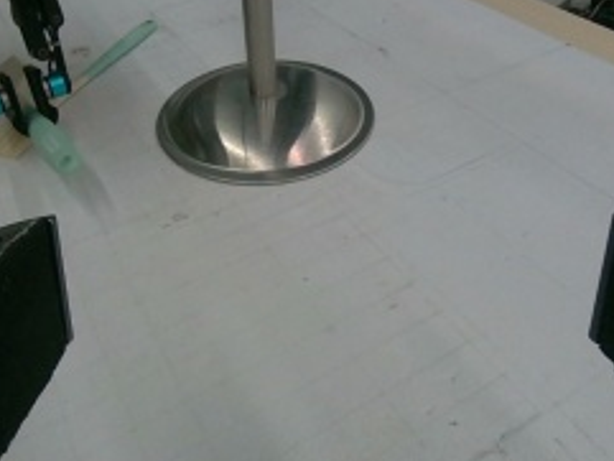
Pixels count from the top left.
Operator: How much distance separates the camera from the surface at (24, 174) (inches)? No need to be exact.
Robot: 13
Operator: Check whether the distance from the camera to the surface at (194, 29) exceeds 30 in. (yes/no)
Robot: no
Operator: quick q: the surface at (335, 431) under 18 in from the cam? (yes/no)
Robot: yes
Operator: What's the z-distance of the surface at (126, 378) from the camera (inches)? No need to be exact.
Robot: 9
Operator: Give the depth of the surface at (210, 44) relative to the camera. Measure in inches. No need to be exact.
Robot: 18
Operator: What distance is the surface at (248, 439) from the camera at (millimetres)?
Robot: 215
